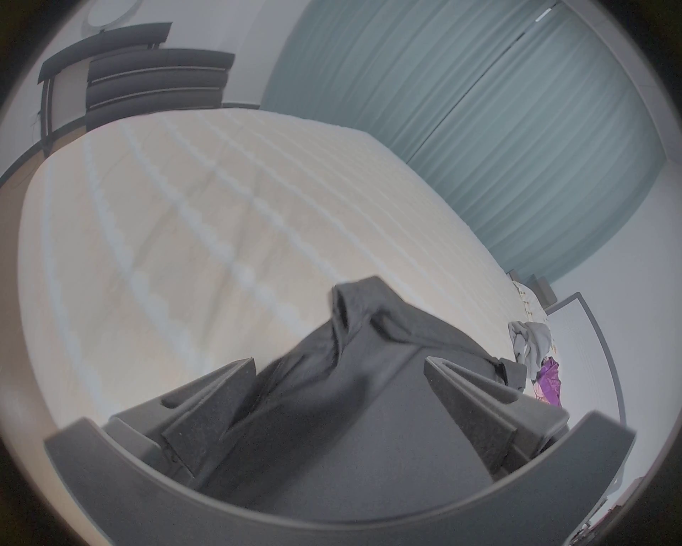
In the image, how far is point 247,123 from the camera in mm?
319

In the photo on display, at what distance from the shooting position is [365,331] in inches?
7.19

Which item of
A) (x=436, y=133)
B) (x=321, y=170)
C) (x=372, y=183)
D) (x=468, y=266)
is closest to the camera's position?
(x=321, y=170)

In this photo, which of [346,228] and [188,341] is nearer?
[188,341]

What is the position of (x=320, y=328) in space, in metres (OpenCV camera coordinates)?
(-0.018, 0.050, 0.159)

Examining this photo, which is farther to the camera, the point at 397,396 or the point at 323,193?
the point at 323,193

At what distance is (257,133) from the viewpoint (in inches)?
12.26

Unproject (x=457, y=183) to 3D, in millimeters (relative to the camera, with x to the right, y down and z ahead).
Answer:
(880, -675, 1159)

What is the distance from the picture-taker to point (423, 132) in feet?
3.50

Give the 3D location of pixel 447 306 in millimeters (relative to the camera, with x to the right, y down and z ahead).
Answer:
(196, 62, 306)

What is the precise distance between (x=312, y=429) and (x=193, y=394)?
0.312 feet

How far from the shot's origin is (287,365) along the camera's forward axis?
12.6 cm

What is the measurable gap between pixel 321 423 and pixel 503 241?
177.1 centimetres

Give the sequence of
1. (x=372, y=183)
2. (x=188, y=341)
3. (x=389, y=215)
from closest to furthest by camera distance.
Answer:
(x=188, y=341)
(x=389, y=215)
(x=372, y=183)

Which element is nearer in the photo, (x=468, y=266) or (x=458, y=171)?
(x=468, y=266)

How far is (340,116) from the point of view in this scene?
1249mm

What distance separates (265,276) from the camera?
0.16 meters

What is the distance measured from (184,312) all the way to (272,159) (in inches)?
11.07

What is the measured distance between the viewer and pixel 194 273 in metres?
0.13

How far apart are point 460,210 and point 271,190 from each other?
150.6 cm

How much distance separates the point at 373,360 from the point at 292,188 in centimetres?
25.4

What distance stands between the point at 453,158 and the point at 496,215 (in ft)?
1.81

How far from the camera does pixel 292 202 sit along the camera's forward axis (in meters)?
0.24
